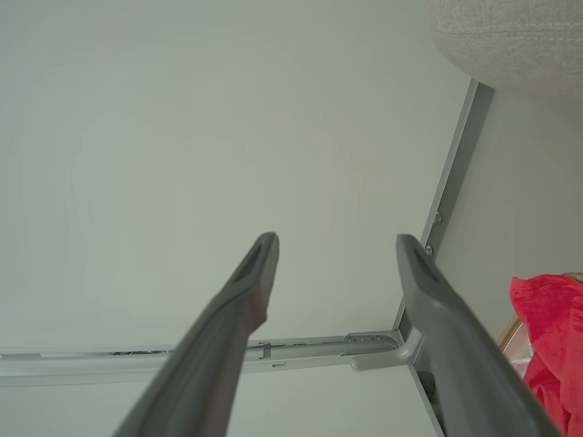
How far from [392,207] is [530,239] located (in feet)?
0.958

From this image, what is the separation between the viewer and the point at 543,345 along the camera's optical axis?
320mm

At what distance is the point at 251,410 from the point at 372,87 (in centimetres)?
75.3

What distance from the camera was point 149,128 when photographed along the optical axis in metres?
0.596

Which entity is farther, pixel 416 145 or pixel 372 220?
pixel 372 220

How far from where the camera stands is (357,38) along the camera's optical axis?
52.9 cm

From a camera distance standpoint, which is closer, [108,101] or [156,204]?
[108,101]

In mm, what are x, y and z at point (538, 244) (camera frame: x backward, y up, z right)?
(-481, -47, 444)

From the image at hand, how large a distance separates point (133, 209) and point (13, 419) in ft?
1.762

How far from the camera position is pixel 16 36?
1.667 ft

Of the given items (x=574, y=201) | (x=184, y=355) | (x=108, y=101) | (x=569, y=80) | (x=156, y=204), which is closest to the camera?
(x=184, y=355)

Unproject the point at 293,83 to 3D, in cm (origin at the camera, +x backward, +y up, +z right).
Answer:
(-56.7, 25.7, 0.5)

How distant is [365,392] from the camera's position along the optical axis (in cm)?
72.9

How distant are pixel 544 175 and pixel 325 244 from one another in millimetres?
477

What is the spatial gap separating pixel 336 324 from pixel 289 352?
161 millimetres

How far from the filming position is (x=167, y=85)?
1.845ft

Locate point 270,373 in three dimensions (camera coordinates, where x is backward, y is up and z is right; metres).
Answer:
(-0.771, -0.398, -0.052)

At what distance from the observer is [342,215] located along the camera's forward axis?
71.0 cm

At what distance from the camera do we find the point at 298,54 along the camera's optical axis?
54.3 cm

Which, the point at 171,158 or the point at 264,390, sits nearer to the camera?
the point at 171,158

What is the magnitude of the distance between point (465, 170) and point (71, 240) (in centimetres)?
92.8

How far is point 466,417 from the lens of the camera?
0.055 m

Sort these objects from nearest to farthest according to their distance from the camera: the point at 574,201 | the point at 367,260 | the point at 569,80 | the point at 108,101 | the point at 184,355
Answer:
the point at 184,355 → the point at 569,80 → the point at 574,201 → the point at 108,101 → the point at 367,260
